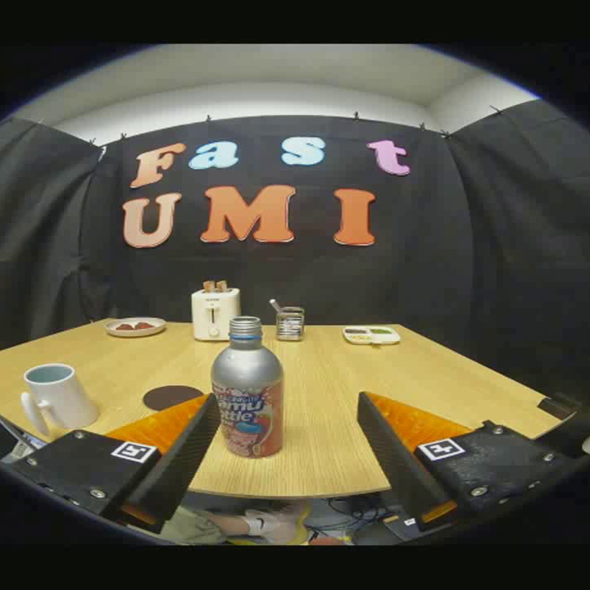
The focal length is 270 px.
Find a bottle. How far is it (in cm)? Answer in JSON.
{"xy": [246, 367], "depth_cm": 20.2}
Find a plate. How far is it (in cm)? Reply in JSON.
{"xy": [159, 324], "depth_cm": 81.9}
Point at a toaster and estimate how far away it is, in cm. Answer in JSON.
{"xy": [213, 306], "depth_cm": 68.3}
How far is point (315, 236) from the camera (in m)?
0.914
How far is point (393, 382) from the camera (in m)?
0.434
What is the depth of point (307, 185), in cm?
88.1
